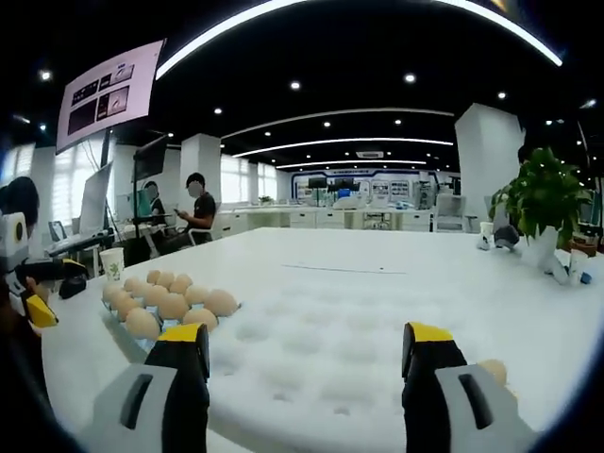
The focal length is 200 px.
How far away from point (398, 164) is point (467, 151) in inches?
109.20

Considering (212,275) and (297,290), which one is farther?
(212,275)

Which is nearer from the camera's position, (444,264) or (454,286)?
(454,286)

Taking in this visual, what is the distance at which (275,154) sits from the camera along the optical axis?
226.35 inches

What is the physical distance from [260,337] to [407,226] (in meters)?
2.65

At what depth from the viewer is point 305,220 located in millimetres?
2851

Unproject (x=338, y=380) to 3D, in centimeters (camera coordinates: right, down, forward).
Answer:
(2.5, 11.0, 11.8)

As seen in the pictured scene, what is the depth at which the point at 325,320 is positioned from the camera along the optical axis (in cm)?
20.3

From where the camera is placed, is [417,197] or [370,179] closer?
[417,197]

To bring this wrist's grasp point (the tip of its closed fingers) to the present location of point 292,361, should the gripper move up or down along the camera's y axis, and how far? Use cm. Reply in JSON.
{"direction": "down", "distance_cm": 5.1}

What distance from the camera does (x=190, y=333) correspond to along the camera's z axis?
0.08 metres

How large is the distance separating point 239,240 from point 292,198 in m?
5.43

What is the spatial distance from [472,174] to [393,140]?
250.0cm

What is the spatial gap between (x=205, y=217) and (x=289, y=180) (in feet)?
14.37

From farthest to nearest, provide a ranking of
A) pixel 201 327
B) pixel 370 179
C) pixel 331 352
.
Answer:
1. pixel 370 179
2. pixel 331 352
3. pixel 201 327

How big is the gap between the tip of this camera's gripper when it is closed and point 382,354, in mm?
76

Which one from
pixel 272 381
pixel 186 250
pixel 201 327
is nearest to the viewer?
pixel 201 327

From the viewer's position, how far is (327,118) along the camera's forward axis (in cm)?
401.3

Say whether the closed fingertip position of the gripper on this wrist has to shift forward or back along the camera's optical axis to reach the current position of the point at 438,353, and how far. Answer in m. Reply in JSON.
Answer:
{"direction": "back", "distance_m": 0.067}

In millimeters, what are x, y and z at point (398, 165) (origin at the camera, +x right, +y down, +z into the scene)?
(2760, -2030, 5196)

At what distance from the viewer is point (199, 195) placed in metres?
2.09

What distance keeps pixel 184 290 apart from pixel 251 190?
629.0cm

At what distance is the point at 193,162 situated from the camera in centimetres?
378.2

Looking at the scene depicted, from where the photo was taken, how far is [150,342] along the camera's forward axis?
0.14 meters

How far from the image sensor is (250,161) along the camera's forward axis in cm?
609.0

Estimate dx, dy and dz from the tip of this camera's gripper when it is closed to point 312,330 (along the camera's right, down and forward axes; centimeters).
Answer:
(-0.4, 4.3, 5.8)

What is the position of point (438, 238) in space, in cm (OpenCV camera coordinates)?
(57.1, 1.8, 72.1)
